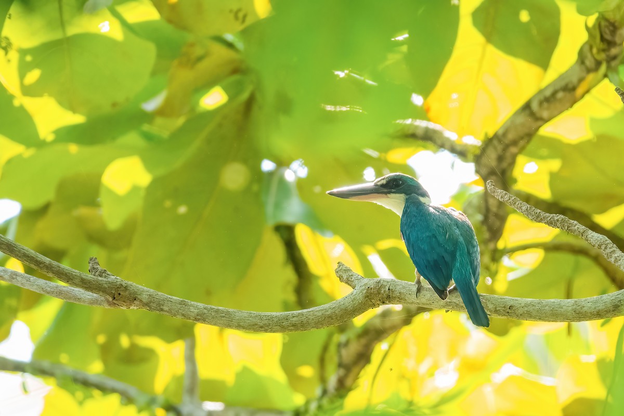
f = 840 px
Say whether the tree branch at (x=365, y=345) sits closer to the lens than the kingfisher at (x=429, y=237) does. -> no
How far does the green leaf at (x=203, y=215) lie from the point of view of this shot? In centimeters, please. No need to be exact. -> 79cm
How far from the camera would you say pixel (x=505, y=239) is? In centimeters, please. No need to be exact. -> 77cm
What's the z-distance of pixel (x=276, y=56) from the camera? In centimeters, please. No need to be exact. -> 72cm
What's the z-distance of pixel (x=447, y=4) from the camera? In centimeters, please. No need to be exact. -> 72cm
At what distance from the camera does pixel (x=580, y=119) appear? In centimeters, please. No need to be exact. -> 74cm
